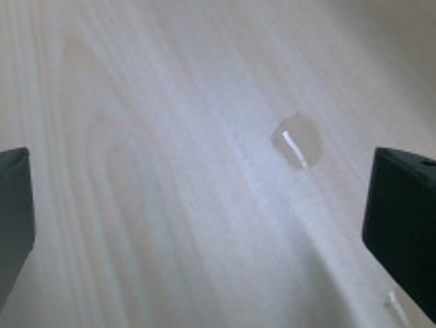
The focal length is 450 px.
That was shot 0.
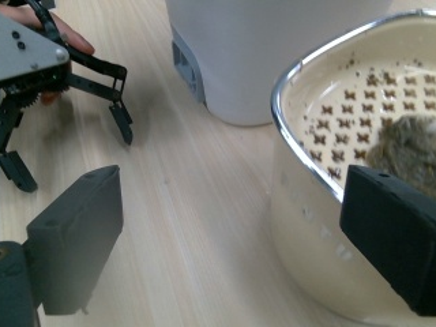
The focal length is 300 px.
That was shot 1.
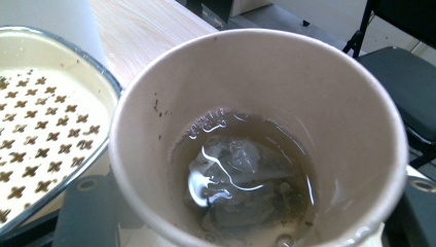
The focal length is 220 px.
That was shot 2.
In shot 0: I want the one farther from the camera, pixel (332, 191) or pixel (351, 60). Pixel (351, 60)
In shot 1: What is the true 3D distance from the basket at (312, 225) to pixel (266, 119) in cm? 16.1 cm
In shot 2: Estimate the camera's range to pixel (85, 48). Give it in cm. 25.2 cm
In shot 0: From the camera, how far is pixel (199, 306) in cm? 12.5 cm
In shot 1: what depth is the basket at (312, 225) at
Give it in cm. 14.5 cm
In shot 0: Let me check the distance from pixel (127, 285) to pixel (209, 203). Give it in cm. 3.4 cm
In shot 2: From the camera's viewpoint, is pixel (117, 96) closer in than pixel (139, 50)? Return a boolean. True
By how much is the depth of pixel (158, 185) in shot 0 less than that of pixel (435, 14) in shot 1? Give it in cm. 3.2 cm
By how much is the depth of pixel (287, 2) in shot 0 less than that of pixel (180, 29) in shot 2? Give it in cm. 23.6 cm
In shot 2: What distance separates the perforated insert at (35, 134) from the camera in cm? 13.1 cm
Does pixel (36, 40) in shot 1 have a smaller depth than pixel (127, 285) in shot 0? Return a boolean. False
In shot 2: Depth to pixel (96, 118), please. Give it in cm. 14.1 cm
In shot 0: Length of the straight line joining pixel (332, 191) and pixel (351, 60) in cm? 5.2 cm
